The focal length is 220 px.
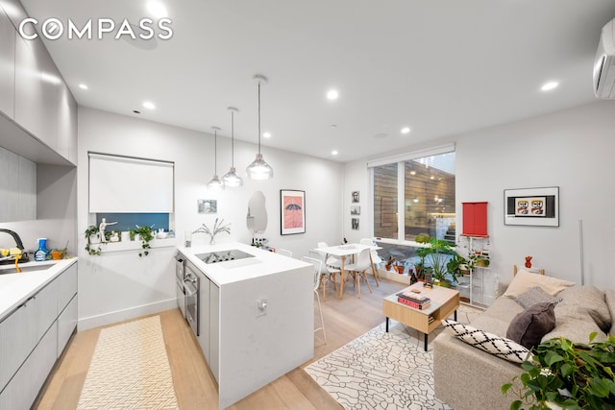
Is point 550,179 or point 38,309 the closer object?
point 38,309

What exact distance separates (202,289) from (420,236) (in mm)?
3844

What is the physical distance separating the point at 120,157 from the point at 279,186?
8.43ft

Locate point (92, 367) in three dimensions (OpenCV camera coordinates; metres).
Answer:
(-2.06, 1.56, 2.15)

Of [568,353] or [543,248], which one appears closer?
[568,353]

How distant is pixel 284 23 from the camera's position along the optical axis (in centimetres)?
160

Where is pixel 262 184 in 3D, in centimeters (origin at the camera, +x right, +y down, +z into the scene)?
(-88, -40, 443)

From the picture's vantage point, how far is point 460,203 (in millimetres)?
3898

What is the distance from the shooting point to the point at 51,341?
198 centimetres

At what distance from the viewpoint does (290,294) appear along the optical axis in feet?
6.86

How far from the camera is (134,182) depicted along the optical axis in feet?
10.5

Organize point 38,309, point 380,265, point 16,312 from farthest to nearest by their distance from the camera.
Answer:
point 380,265 > point 38,309 > point 16,312

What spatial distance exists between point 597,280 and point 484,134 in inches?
92.0

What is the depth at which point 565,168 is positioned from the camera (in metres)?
2.94

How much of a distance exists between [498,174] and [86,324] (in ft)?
20.1

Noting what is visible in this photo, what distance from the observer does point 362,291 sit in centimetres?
422

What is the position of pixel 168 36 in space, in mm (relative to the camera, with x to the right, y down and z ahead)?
(-1054, -1284, 1700)

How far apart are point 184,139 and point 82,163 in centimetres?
128

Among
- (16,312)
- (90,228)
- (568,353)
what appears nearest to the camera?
(568,353)

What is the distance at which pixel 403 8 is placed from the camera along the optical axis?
1.48 meters

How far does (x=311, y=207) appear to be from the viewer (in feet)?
17.4

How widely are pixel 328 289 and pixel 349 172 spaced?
2993mm

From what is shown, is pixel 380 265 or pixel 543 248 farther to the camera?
pixel 380 265
